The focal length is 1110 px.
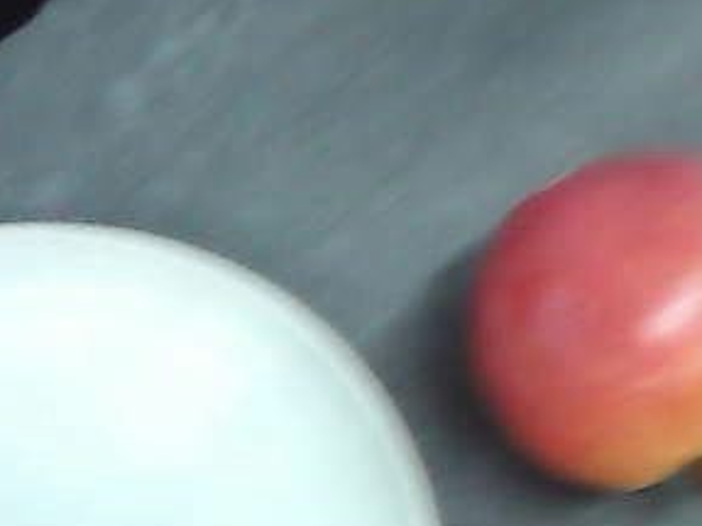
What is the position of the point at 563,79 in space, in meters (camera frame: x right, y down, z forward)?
(0.067, -0.058, 0.352)

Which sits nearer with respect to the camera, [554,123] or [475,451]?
[475,451]

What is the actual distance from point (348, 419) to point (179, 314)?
0.180 feet

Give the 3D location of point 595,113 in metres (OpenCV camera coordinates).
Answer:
(0.076, -0.047, 0.346)

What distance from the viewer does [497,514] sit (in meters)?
0.28

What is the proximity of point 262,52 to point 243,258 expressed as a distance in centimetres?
7.3

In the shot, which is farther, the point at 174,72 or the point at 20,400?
the point at 174,72

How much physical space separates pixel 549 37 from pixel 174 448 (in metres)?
0.17

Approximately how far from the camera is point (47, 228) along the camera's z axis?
301 mm

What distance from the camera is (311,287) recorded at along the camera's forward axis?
320 mm

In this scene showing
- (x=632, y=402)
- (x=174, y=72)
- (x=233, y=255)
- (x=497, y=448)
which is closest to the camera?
(x=632, y=402)

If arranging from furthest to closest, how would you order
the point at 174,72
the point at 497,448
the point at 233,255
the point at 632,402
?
the point at 174,72 → the point at 233,255 → the point at 497,448 → the point at 632,402

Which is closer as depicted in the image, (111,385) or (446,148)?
(111,385)

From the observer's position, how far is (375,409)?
27.0 cm

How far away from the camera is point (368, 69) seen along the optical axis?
0.36 m

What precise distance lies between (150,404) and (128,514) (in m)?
0.03

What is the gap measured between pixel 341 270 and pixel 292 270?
0.045 ft

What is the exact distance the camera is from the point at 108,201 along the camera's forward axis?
0.34 meters

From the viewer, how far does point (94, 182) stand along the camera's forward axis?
1.114ft

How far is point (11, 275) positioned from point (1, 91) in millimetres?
77

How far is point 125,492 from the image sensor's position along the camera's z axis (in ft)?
0.94

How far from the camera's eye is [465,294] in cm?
31.7

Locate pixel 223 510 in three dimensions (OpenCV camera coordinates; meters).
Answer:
(-0.032, 0.062, 0.283)
